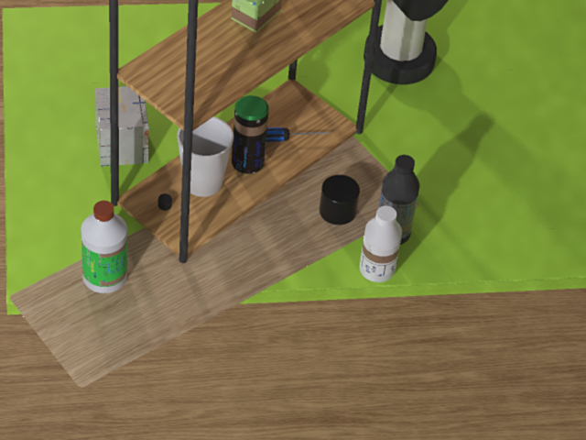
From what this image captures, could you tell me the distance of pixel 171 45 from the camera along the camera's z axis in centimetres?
270.1

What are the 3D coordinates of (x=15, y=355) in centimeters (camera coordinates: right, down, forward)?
(-58.1, 28.3, 382.9)

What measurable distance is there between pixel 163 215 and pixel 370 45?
1.374 ft

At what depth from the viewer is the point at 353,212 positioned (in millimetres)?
2878

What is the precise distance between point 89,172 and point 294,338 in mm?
1091

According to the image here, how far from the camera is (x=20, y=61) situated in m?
3.07

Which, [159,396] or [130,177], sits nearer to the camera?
[130,177]

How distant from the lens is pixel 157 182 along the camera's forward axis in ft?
9.53

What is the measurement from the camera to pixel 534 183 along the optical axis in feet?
9.75

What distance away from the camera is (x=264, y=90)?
120.64 inches

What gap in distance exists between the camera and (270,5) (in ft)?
8.93

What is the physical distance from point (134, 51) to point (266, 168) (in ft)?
1.13

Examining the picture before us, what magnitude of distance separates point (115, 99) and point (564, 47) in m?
0.89

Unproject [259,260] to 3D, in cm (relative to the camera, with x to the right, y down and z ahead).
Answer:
(-5.2, 6.3, 282.9)

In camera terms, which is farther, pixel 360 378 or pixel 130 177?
pixel 360 378

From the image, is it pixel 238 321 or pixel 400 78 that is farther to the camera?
pixel 238 321

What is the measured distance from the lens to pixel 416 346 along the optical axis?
3.92m
